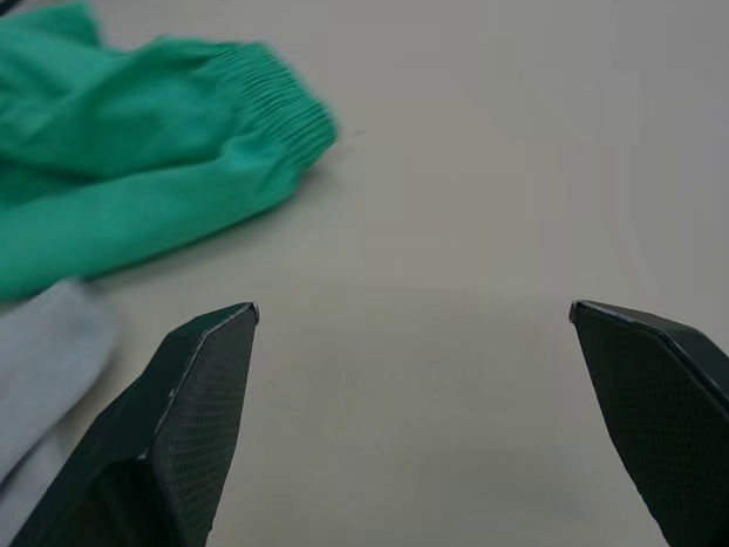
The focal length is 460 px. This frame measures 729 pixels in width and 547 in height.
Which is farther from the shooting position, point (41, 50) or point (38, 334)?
point (41, 50)

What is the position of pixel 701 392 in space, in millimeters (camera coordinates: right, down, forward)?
(47, 17, 63)

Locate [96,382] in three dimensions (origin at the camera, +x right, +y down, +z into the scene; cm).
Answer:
(-9.4, 3.8, 16.0)

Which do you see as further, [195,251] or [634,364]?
[195,251]

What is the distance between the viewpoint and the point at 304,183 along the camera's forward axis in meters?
0.205

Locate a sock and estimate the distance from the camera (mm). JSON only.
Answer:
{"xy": [38, 359], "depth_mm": 161}

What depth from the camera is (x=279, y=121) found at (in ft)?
0.692

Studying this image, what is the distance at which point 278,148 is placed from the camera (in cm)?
20.7

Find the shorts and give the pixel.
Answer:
(118, 171)

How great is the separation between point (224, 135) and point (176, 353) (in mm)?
173

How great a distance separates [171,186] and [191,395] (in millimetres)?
165

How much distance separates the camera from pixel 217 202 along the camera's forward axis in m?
0.201

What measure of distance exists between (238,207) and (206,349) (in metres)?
0.136

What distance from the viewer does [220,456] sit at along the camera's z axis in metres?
0.074

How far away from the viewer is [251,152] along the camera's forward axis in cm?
21.0

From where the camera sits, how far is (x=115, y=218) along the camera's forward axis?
20.7cm

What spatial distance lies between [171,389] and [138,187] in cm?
17.8

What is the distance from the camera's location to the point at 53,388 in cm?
15.3

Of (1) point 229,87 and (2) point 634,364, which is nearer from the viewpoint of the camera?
(2) point 634,364
